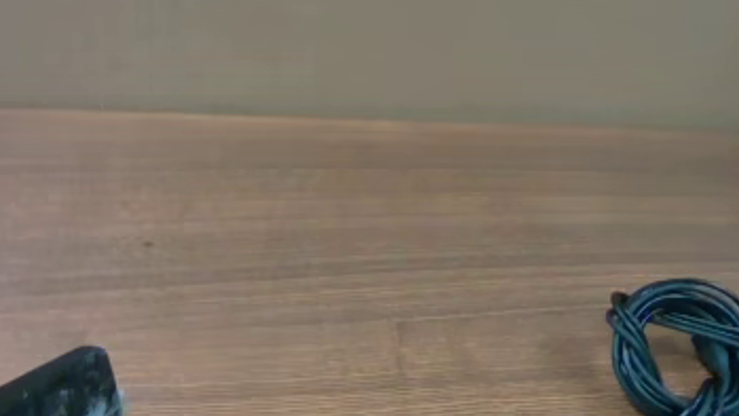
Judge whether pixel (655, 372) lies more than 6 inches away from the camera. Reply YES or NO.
YES
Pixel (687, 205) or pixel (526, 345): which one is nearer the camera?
pixel (526, 345)
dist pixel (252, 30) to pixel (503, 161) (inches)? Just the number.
9.7
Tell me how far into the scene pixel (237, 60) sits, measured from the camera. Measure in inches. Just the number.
24.3
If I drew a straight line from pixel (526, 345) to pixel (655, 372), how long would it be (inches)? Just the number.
2.9
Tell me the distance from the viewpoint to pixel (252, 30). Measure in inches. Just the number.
23.7
